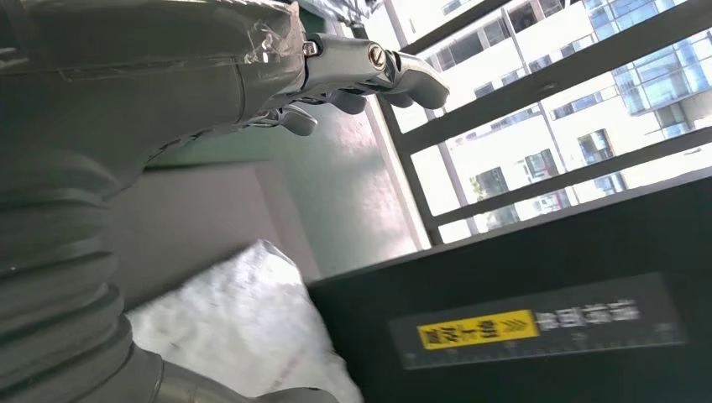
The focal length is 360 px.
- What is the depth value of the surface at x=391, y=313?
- 319 millimetres
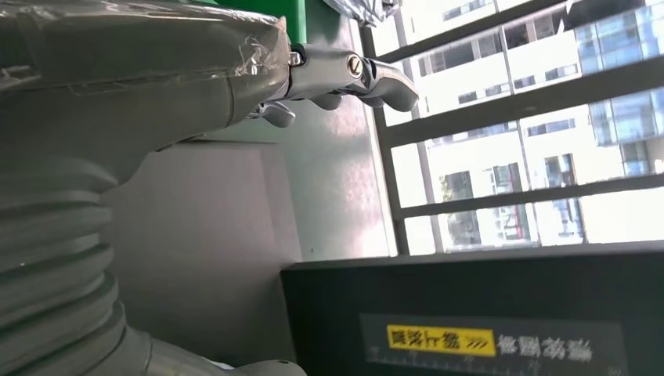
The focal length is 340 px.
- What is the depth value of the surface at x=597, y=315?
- 226 millimetres
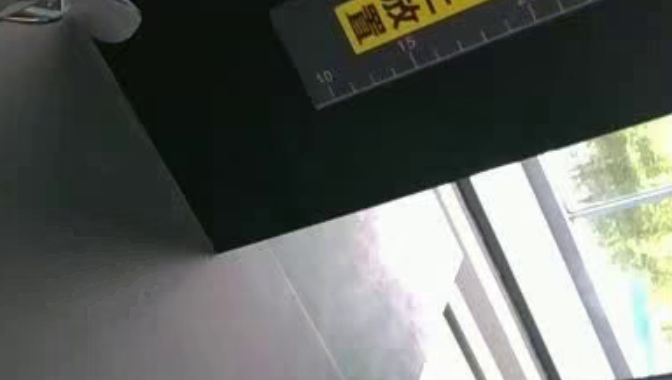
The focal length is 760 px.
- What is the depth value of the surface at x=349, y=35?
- 310 millimetres
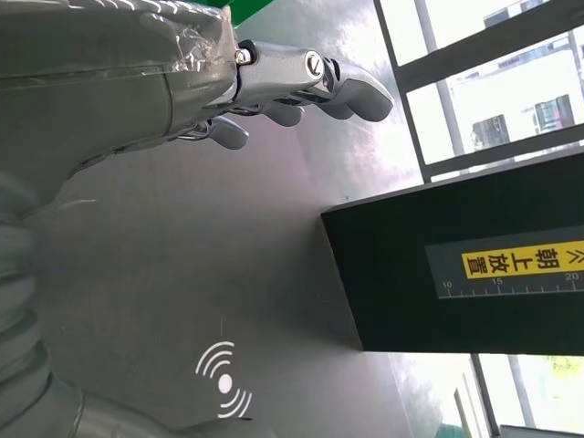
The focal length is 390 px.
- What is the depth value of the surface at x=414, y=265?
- 337 millimetres
